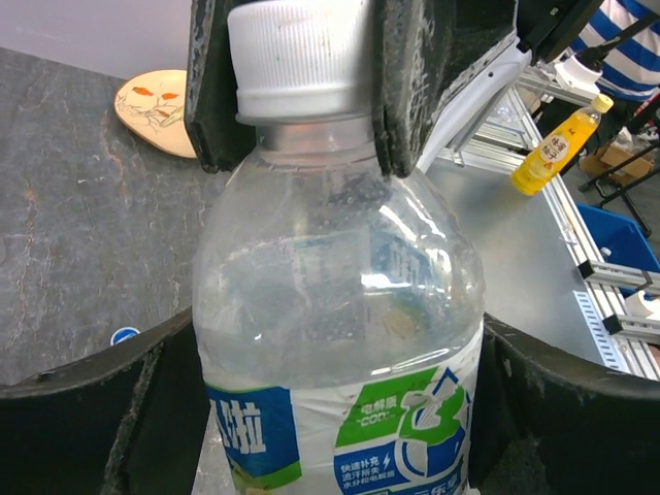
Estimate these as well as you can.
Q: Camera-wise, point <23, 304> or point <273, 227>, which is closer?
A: Comparing point <23, 304> with point <273, 227>, the nearer to the camera is point <273, 227>.
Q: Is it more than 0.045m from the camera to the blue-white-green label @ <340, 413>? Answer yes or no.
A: Yes.
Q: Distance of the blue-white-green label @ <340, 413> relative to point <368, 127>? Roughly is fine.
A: In the real scene, point <368, 127> and the blue-white-green label @ <340, 413> are separated by 0.05m, point to point.
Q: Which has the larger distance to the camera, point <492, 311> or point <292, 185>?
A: Between point <492, 311> and point <292, 185>, the one lying at greater depth is point <492, 311>.
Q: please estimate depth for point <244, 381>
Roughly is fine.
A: The estimated depth of point <244, 381> from the camera is 0.07m.
